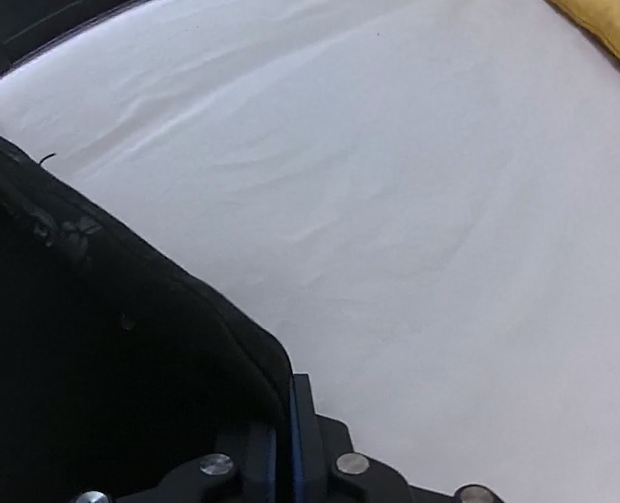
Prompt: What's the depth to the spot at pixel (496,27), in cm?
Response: I'd say 32.8 cm.

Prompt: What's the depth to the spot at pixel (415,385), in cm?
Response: I'd say 16.5 cm.

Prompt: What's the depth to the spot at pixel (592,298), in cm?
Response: I'd say 20.6 cm.

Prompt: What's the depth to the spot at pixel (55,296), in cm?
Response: I'd say 14.7 cm.

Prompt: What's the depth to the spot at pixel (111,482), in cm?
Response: I'd say 12.1 cm.

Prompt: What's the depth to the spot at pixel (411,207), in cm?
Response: I'd say 20.9 cm.

